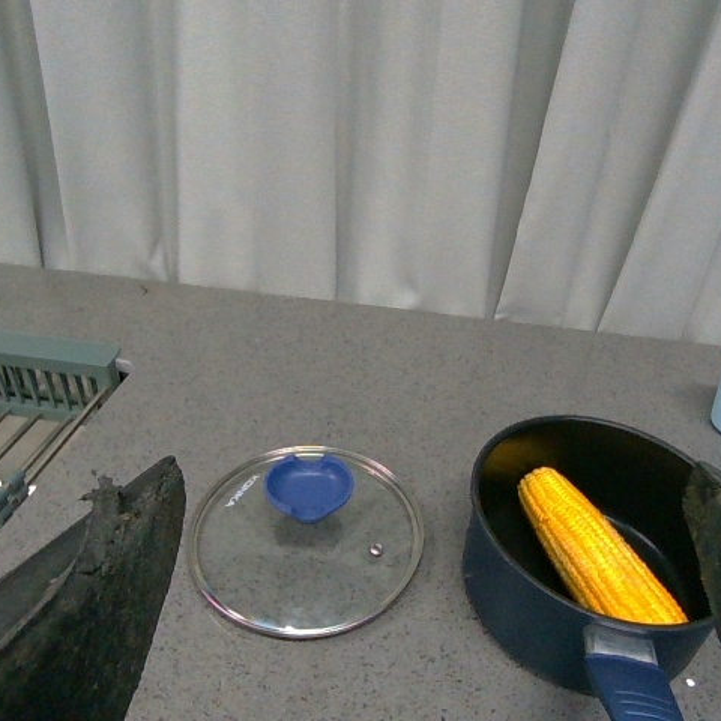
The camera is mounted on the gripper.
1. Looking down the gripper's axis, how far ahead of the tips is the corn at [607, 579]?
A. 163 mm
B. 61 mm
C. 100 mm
A. 163 mm
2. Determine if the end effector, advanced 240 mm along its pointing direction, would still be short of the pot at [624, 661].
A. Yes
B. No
B. No
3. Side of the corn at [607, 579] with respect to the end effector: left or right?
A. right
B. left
A. right
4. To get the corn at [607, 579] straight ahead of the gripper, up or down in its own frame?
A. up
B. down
B. down
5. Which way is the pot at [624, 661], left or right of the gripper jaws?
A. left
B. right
B. right
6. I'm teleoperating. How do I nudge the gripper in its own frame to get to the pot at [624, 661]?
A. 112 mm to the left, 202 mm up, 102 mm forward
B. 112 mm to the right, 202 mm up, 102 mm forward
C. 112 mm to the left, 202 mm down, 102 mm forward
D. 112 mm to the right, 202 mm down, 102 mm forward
D. 112 mm to the right, 202 mm down, 102 mm forward
